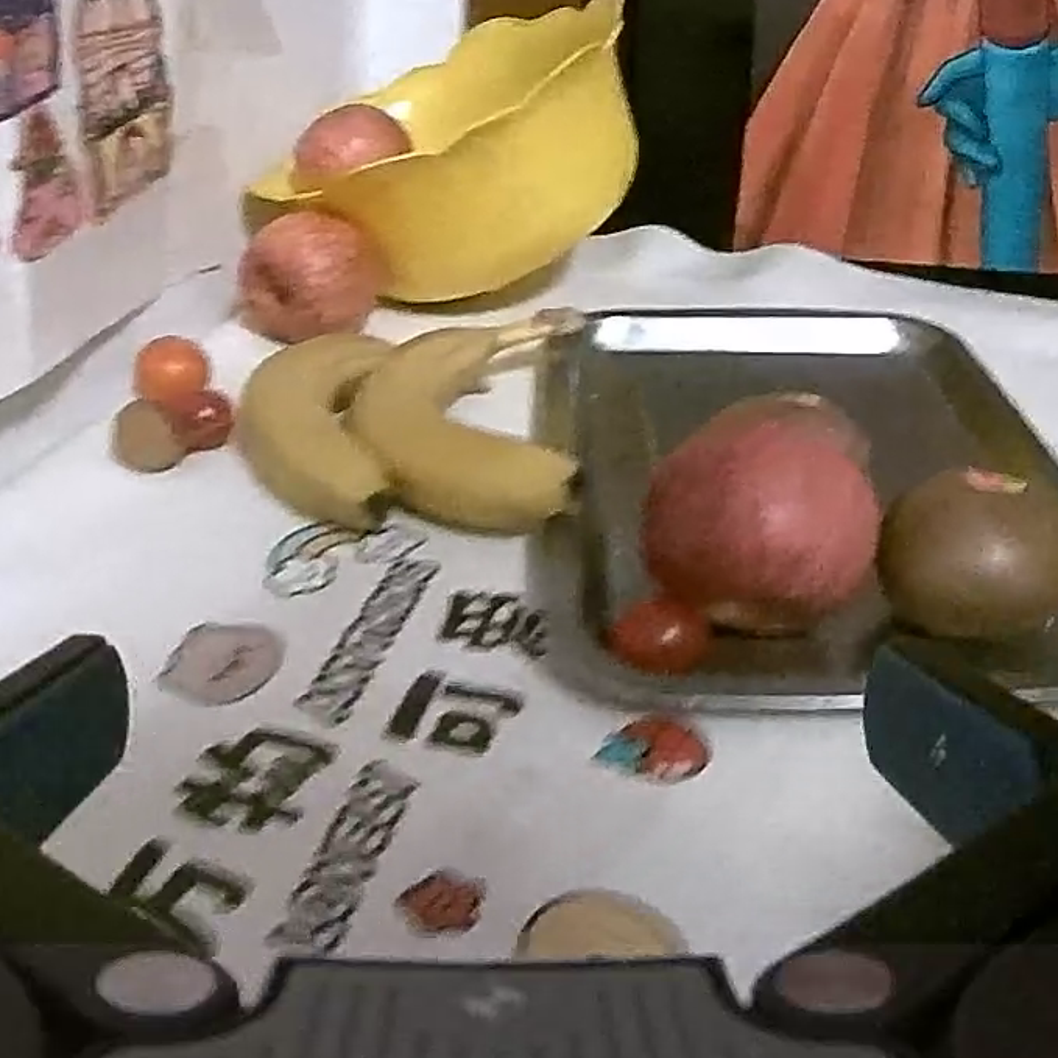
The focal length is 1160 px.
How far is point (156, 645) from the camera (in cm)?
33.1
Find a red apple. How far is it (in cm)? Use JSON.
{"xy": [764, 538], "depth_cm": 31.6}
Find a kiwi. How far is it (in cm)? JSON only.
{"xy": [983, 552], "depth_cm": 32.1}
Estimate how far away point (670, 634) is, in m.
0.32
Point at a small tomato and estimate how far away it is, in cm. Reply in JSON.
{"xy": [656, 636], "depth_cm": 32.1}
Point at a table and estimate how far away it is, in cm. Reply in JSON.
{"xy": [812, 845], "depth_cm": 26.1}
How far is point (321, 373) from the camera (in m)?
0.46
